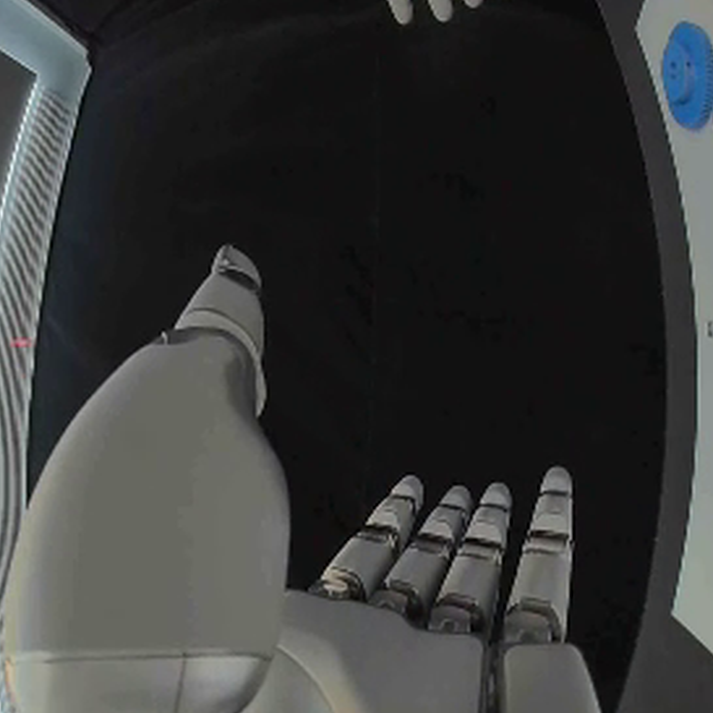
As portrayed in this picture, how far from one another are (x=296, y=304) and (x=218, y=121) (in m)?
0.443

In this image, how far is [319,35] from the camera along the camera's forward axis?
69.3 centimetres

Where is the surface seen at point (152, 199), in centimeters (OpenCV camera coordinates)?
(-49.3, -32.4, 76.1)

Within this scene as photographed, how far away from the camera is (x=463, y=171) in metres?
0.577

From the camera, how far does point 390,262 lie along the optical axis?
0.588 metres

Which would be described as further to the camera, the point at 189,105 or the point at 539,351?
the point at 189,105

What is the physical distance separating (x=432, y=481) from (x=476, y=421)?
0.323 ft

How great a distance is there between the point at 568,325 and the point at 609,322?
0.071 m

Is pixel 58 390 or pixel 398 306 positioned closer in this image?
pixel 398 306

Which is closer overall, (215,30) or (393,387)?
(393,387)

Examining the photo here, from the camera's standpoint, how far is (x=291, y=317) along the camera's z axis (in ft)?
2.037

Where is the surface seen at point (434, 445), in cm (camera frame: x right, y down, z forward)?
(12.0, 10.6, 53.1)

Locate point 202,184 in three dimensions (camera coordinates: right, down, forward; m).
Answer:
(-0.336, -0.319, 0.721)

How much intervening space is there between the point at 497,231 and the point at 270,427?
46.7 centimetres

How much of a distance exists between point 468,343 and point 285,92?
0.566 metres

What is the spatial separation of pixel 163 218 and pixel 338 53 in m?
0.500

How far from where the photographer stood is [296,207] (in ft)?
2.129

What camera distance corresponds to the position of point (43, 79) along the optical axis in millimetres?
821

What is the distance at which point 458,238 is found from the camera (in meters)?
0.564

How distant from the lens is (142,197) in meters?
0.774

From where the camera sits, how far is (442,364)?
545 millimetres
